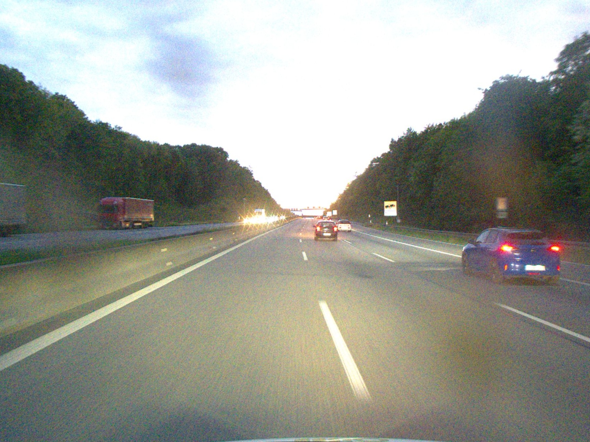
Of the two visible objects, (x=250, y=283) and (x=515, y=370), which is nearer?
(x=515, y=370)

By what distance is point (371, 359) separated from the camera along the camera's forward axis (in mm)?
6639

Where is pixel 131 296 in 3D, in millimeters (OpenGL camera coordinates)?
(-3170, -1398, -11654)

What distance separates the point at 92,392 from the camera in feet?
17.4

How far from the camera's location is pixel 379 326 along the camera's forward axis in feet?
28.8

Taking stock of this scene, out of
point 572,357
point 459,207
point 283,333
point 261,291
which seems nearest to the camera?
point 572,357

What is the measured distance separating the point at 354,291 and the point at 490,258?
516 centimetres

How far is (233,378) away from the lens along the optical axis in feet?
19.0

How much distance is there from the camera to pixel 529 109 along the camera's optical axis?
72979 millimetres

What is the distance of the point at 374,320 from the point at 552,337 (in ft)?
8.49

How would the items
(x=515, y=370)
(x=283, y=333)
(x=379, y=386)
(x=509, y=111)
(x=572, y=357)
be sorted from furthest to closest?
(x=509, y=111)
(x=283, y=333)
(x=572, y=357)
(x=515, y=370)
(x=379, y=386)

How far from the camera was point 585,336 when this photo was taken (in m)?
8.20

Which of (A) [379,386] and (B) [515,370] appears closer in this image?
(A) [379,386]

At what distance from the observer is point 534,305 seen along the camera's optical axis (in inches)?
445

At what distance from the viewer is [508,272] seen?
48.8ft

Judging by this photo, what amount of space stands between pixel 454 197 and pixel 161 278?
60291 mm

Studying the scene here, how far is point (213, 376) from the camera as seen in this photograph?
19.3ft

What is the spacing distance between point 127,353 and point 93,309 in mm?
3425

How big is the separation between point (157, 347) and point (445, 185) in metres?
70.3

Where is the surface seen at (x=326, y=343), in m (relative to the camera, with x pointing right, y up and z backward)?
(0.40, -1.47, -7.51)

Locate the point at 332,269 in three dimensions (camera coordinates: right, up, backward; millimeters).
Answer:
(1202, -1465, -19051)

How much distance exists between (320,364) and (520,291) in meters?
8.70

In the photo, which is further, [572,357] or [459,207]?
[459,207]
